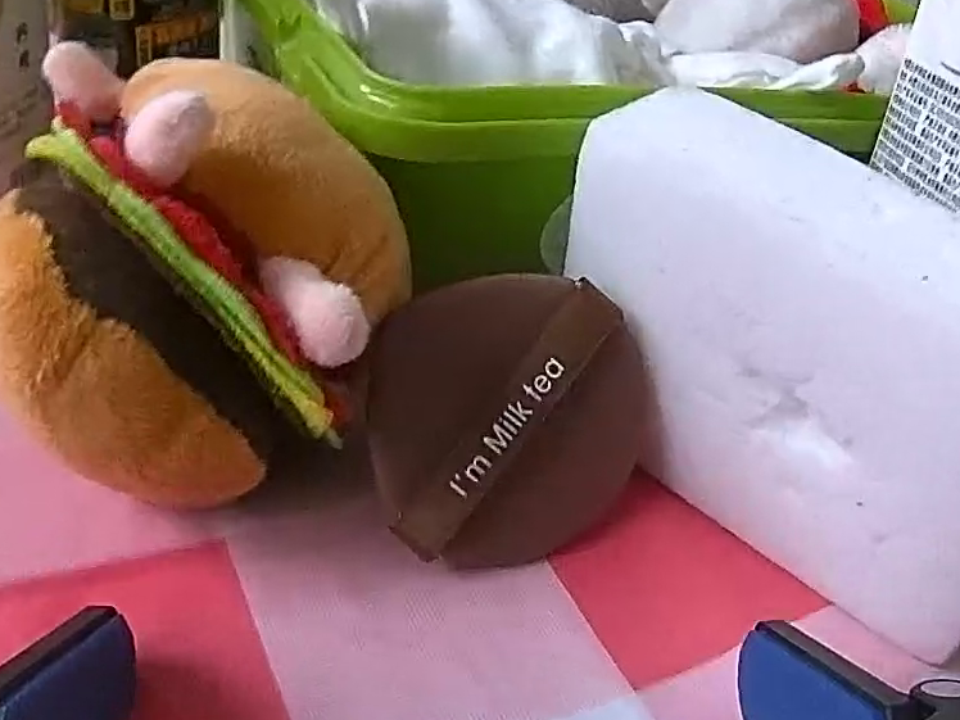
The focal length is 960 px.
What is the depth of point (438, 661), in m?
0.16
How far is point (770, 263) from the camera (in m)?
0.15
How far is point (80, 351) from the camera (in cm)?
13.9
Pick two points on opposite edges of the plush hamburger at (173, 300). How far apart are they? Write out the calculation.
Physical size ≈ 7.4 cm
Endpoints: (96, 479), (269, 79)
Size in the image = √((269 - 96)² + (479 - 79)²) = 436 px
